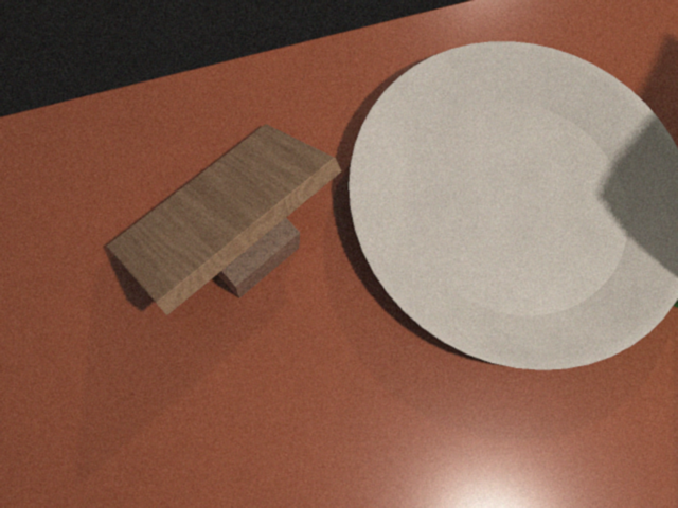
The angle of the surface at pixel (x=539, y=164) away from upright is 90°.
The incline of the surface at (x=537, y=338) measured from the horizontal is 28°.
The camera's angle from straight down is 18°.
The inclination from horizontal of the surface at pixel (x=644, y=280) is 28°.
